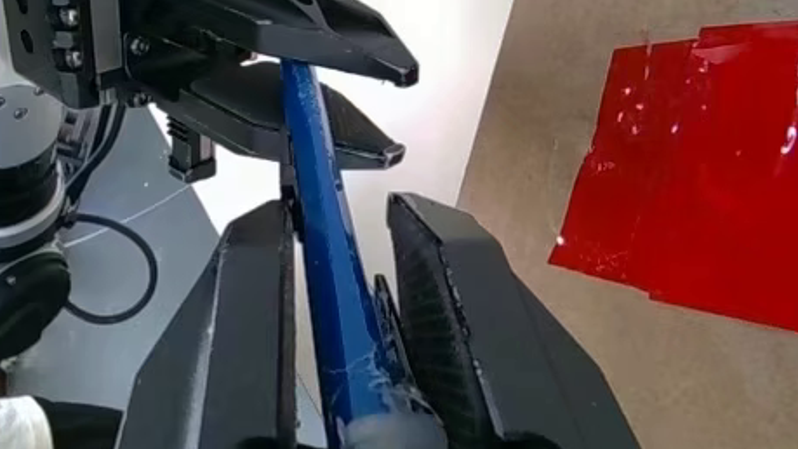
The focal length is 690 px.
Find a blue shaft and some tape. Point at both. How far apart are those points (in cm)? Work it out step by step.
Blue shaft: pixel (313, 183), depth ≈ 10.1 cm
Tape: pixel (738, 166), depth ≈ 11.2 cm
Gap across the image ≈ 7.0 cm
Depth gap = 11.2 - 10.1 = 1.1 cm
Total distance = √(gap across the image² + depth gap²) = √(7.0² + 1.1²) = 7.1 cm
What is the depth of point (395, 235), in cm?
9.2
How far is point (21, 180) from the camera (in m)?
0.266
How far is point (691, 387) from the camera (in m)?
0.111
